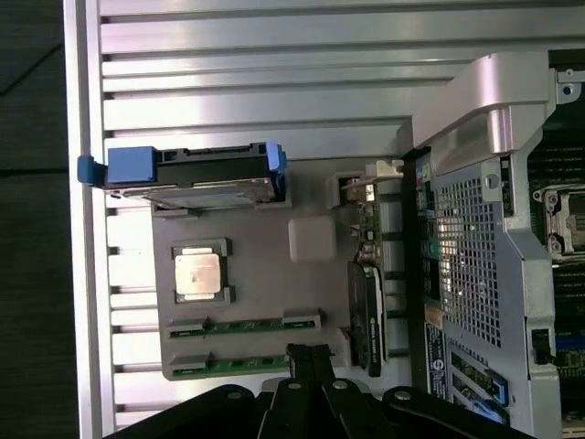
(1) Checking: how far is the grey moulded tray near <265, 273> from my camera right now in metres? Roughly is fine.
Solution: 0.36
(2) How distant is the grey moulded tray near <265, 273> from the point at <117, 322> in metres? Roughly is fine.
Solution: 0.16
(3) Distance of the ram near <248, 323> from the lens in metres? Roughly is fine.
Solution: 0.35
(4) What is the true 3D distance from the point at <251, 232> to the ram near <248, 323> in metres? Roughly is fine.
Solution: 0.09
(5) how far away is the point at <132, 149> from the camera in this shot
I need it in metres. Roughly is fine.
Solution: 0.21
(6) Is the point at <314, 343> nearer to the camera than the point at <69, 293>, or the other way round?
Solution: point at <314, 343>
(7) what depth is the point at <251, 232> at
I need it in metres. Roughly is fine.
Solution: 0.36
